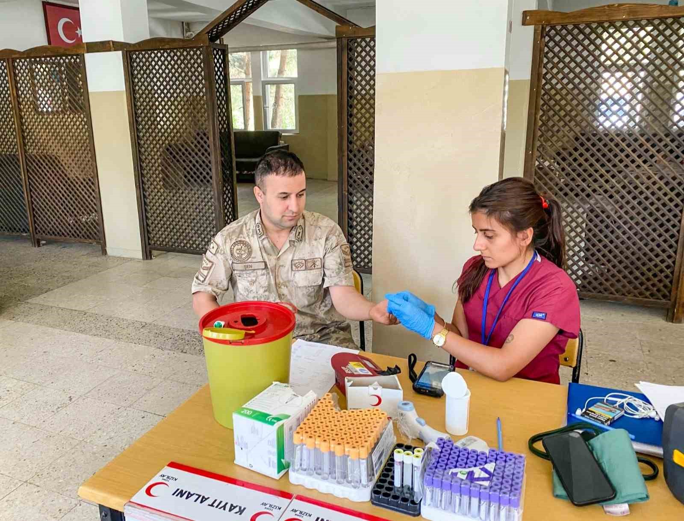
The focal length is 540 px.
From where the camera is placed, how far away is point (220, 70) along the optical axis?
4887 mm

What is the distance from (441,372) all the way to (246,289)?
0.89 m

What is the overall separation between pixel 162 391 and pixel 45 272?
9.52 feet

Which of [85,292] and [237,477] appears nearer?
[237,477]

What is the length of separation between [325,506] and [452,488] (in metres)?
0.23

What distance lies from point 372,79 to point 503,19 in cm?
206

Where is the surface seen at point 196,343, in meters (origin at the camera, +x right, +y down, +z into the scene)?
(-0.92, 0.52, 3.43)

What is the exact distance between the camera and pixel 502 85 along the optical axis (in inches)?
84.0

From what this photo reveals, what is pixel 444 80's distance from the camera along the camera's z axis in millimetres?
2217

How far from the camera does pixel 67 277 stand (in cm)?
486

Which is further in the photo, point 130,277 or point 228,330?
point 130,277

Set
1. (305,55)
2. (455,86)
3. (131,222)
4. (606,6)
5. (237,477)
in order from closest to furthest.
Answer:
1. (237,477)
2. (455,86)
3. (606,6)
4. (131,222)
5. (305,55)

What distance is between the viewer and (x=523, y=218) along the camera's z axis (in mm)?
1623

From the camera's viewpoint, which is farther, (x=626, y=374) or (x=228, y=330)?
(x=626, y=374)

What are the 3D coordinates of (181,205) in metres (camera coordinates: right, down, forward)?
(-1.54, -0.53, 5.20)

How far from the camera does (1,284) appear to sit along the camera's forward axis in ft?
15.3

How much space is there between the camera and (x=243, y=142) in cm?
1070

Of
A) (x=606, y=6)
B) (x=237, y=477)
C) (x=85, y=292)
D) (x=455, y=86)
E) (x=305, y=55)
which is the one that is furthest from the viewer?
(x=305, y=55)

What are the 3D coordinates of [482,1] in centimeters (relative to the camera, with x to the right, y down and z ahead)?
(54, -100, 209)

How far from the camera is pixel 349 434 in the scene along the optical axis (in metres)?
0.97

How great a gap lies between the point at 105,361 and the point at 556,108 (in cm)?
339

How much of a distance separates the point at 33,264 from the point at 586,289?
4.96m

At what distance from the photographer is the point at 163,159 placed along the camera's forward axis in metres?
5.16
